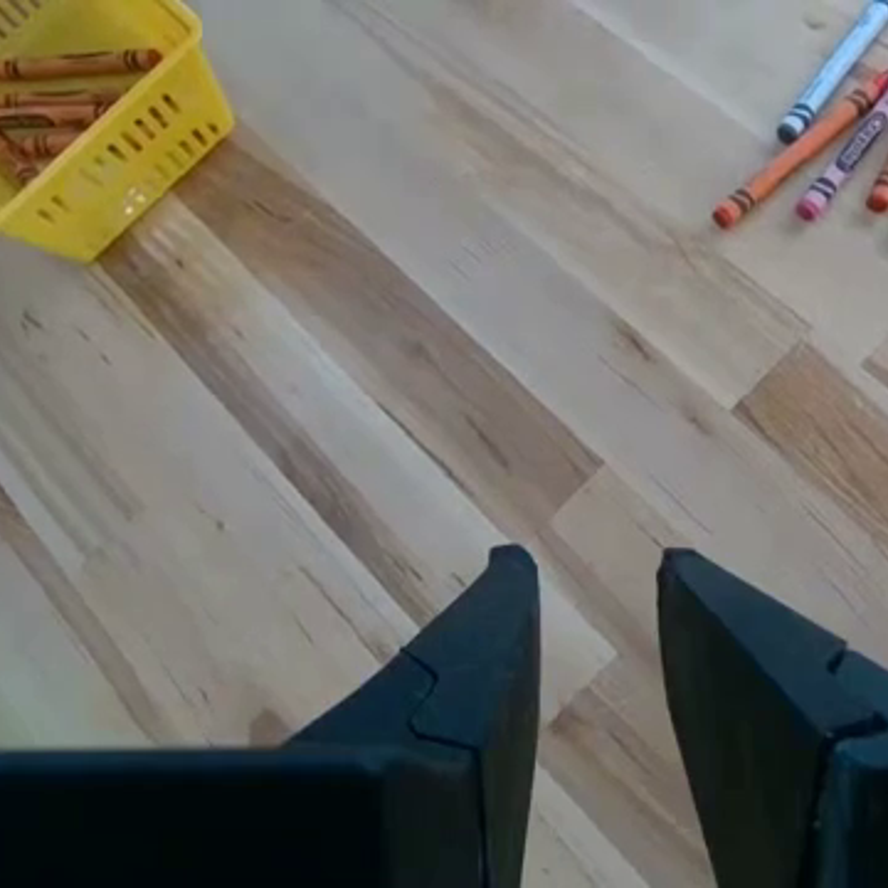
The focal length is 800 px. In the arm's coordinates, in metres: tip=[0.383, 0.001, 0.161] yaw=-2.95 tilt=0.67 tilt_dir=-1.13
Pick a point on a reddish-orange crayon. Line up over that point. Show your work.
Reddish-orange crayon: at (849, 109)
Spot straight below the gripper: (663, 637)
Gap right in the picture ≈ 0.079 m
Gap up in the picture ≈ 0.194 m
Picture right, in the arm's axes = (cos(yaw), sin(yaw)) = (cos(-2.95), sin(-2.95)) = (-0.982, -0.190)
Picture up, in the arm's axes = (-sin(yaw), cos(yaw)) = (0.190, -0.982)
Move = gap right · picture right + gap up · picture up = 0.079 · (-0.982, -0.190) + 0.194 · (0.190, -0.982) = (-0.041, -0.206) m
Target = tip + move = (0.383, 0.001) + (-0.041, -0.206) = (0.342, -0.205) m
Length of the move = √((-0.041)² + (-0.206)²) = 0.210 m
Already lined up (within 0.02 m)? 0.210 ≥ 0.02, so no
